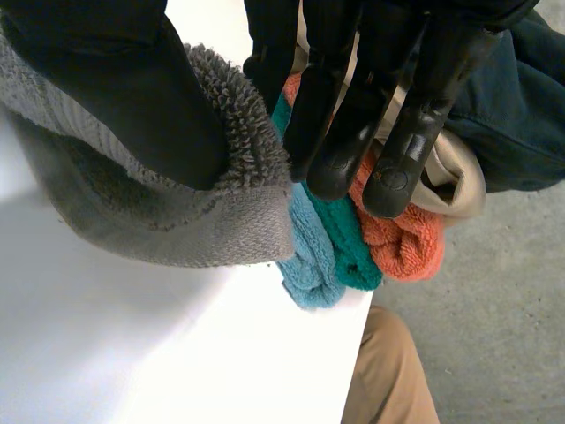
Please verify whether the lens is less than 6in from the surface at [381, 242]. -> No
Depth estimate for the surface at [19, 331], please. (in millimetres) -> I'd say 174mm.
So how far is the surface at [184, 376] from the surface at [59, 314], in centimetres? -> About 8.8cm.
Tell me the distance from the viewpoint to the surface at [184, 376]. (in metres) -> The surface at [184, 376] sits about 0.229m away.
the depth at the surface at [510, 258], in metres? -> Looks like 0.658m.
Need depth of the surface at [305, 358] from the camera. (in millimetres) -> The camera is 313mm from the surface at [305, 358].
